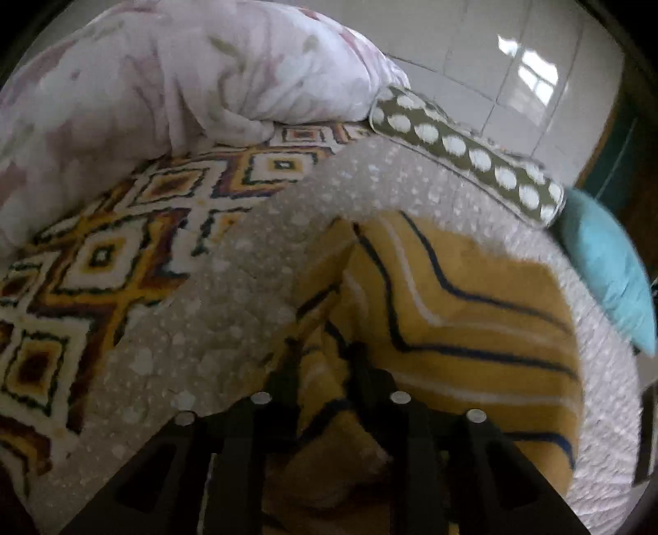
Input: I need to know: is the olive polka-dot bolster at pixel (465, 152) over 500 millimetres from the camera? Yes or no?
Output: no
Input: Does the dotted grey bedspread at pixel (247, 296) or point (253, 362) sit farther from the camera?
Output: the dotted grey bedspread at pixel (247, 296)
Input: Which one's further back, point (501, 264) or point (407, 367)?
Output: point (501, 264)
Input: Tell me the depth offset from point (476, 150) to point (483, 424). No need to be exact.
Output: about -266 millimetres
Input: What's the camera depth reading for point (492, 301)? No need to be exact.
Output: about 144 millimetres
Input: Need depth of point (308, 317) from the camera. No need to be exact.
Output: about 144 millimetres
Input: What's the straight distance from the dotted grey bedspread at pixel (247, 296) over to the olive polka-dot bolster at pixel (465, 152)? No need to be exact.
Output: about 414 millimetres
